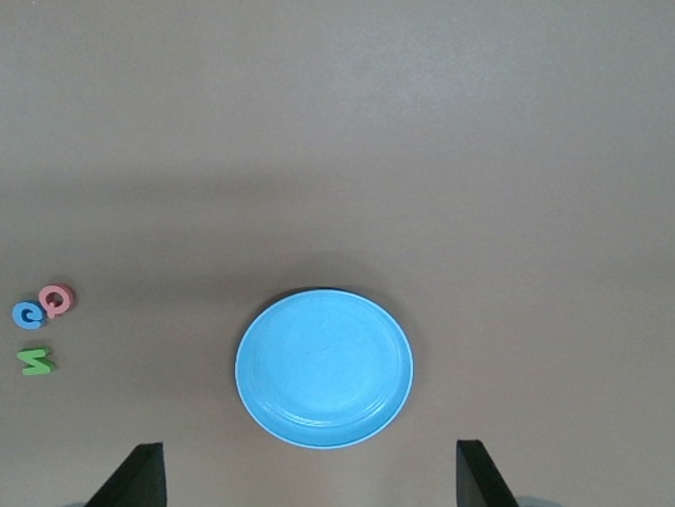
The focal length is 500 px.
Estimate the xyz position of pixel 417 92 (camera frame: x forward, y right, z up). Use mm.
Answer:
(494, 79, 159)

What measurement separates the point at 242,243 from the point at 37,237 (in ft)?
0.704

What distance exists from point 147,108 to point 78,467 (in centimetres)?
43.8

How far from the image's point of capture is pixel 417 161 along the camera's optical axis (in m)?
0.511

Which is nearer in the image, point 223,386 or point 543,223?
point 543,223

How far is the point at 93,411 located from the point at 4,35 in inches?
15.97

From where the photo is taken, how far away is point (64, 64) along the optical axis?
47.8 centimetres

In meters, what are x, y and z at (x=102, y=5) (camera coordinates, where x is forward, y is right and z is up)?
(0.466, -0.218, 0.230)

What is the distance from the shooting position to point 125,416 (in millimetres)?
579

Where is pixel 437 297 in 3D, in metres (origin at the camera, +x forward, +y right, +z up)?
(0.551, 0.112, -0.050)

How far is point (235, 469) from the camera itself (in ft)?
1.976

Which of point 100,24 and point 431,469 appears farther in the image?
point 431,469

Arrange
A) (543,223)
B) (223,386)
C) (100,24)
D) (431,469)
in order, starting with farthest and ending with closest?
1. (431,469)
2. (223,386)
3. (543,223)
4. (100,24)

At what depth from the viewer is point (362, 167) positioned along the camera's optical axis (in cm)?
51.2

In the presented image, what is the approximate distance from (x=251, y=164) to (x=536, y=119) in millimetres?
294

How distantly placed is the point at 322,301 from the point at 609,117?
1.162 ft

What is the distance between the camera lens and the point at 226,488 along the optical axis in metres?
0.609

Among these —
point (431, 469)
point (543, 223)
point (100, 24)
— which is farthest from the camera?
point (431, 469)

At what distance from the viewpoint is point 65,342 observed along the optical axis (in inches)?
21.74

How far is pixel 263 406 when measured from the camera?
566 millimetres

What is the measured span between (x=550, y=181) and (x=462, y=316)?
174 millimetres

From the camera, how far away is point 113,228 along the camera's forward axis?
20.51 inches

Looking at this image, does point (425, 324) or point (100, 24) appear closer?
point (100, 24)
